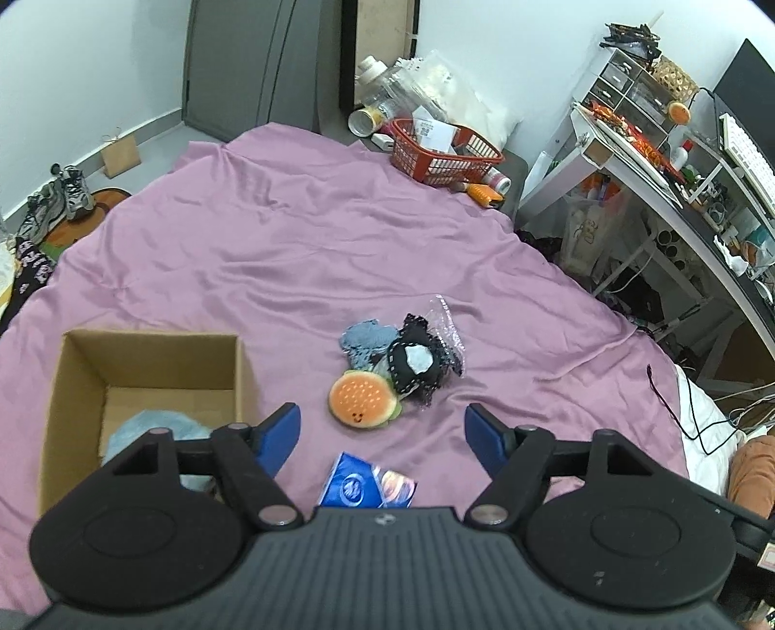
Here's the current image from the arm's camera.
the red basket at column 443, row 159 is the destination; in depth from the camera, the burger plush goes farther
Horizontally in the image, the blue tissue pack is, relative to the cardboard box at column 146, row 358, to the right.
If the burger plush were picked up and set down at the cardboard box at column 146, row 358, it would have traveled across the image to the left.
Looking at the image, the red basket at column 443, row 159 is positioned relative to the cardboard box at column 146, row 358 in this vertical direction: up.
